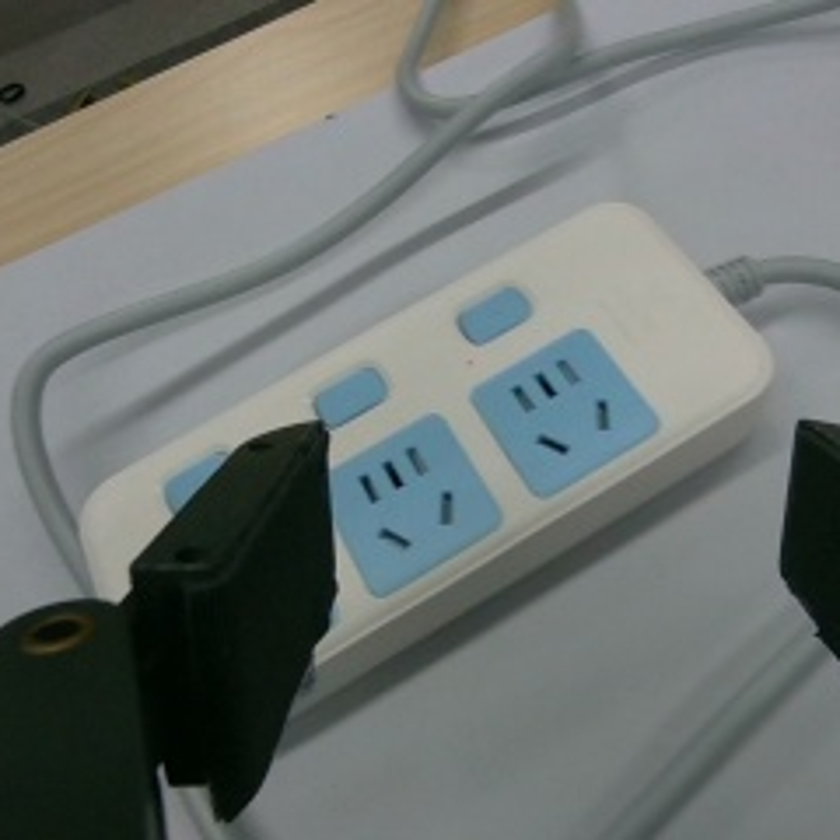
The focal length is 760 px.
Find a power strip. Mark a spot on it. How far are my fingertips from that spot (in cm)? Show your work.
Where the fingertips would meet: pixel (569, 464), depth ~ 11.2 cm
Power strip: pixel (460, 421), depth ~ 18.3 cm
Ahead = object depth - fingertip depth = 18.3 - 11.2 = 7.1 cm
Right of the fingertips ~ -1.9 cm
Down from the fingertips ~ -0.6 cm
Distance = sqrt(ahead**2 + right**2 + down**2) = sqrt(7.1**2 + (-1.9)**2 + (-0.6)**2) = 7.4 cm
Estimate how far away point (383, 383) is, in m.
0.190
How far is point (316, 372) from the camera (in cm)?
19.5
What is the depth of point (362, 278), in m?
0.243
